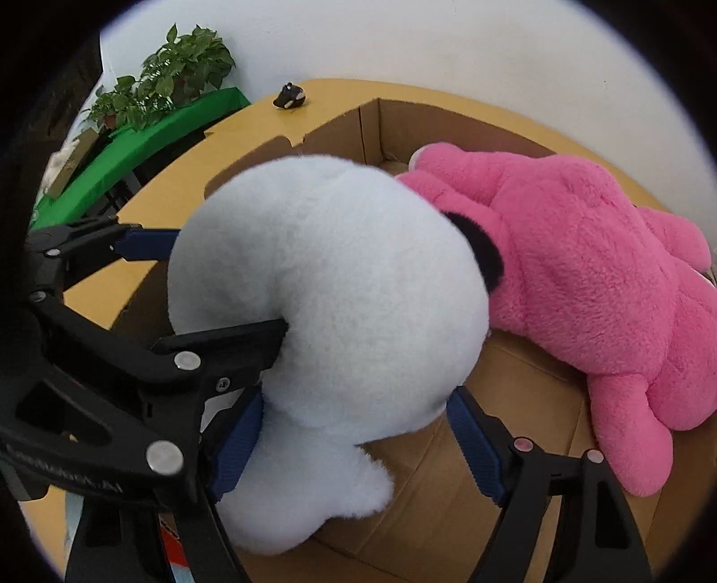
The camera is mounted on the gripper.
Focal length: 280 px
Q: Estimate how far from the lens the pink bear located at 582,251 is. A rough figure will do.
A: roughly 4 inches
Q: What's the z-distance of the spot at 401,340 from the camera? A rough figure will do.
A: roughly 4 inches
Q: From the camera's viewpoint, is the spot at 475,128 closer in than the panda located at 322,286? Return a boolean.
A: false
Q: Looking at this photo, is the spot at 465,276 farther from the camera than the box located at 371,125? Return a boolean.
A: false
